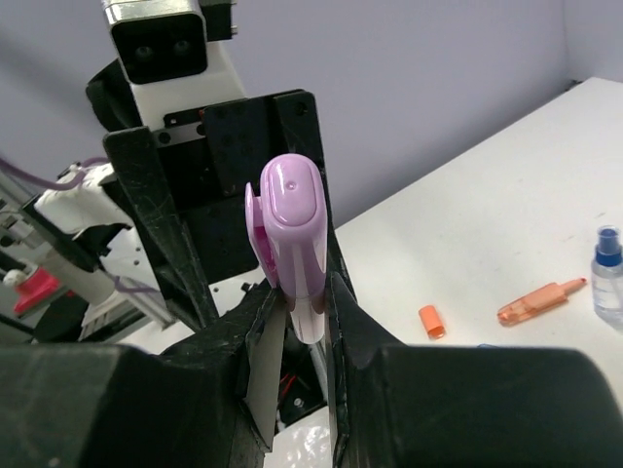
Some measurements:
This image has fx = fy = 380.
The surface at [325, 51] is how far from the camera, in mm? 655
The surface at [139, 175] is how far from the camera, in mm? 182
The surface at [253, 38] is how far from the camera, in mm? 614
